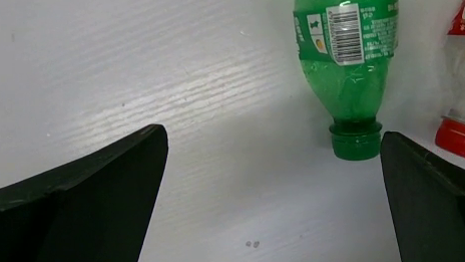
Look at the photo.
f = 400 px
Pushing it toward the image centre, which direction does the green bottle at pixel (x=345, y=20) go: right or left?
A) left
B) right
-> A
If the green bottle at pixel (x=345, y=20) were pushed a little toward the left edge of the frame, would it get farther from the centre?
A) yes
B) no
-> B
